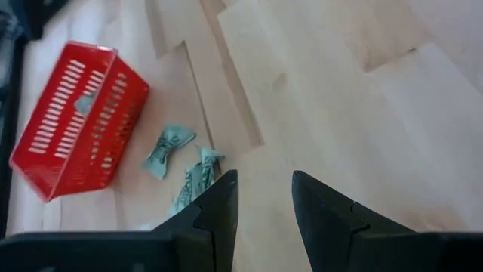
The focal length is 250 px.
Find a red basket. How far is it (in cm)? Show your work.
Pixel: (83, 159)
Opposite edges: (45, 200), (117, 54)
Size in pixels = √((117 − 45)² + (200 − 54)²) = 163 px
Physical size ≈ 14.6 cm
Distance from the camera = focal length × physical size ÷ size in pixels = 250 × 14.6 ÷ 163 = 22.4 cm
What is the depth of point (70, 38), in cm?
40.3
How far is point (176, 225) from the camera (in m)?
0.061
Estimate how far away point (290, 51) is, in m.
0.204
